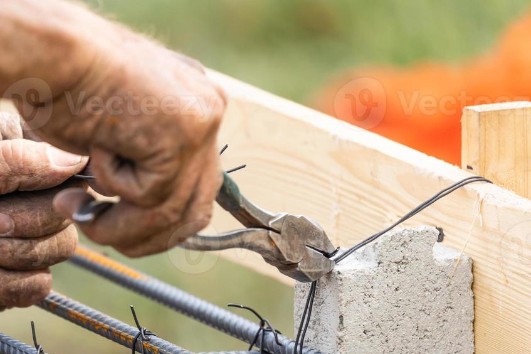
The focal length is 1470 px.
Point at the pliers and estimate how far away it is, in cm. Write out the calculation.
Pixel: (258, 236)
Edges: (78, 176), (334, 253)
Size in pixels = √((334 − 78)² + (253 − 176)²) = 267 px
True size ≈ 13.4 cm
Distance from the camera = focal length × true size ÷ size in pixels = 1470 × 13.4 ÷ 267 = 73.8 cm
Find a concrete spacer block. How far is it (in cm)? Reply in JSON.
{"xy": [395, 326], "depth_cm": 77.5}
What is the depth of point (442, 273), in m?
0.777
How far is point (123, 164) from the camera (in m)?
0.653
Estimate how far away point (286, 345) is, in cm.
77.5
